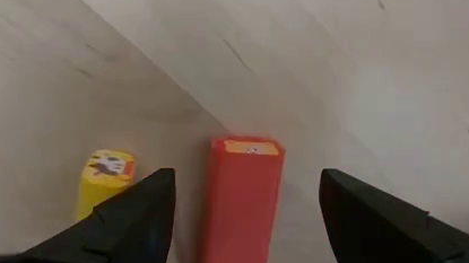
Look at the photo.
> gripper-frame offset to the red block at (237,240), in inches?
left 0.1 in, down 1.3 in and forward 0.5 in
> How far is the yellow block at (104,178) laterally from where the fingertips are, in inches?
left 1.8 in
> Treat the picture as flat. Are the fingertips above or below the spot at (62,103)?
below
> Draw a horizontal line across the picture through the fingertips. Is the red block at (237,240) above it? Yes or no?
no
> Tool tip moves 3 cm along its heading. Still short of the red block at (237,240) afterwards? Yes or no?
no
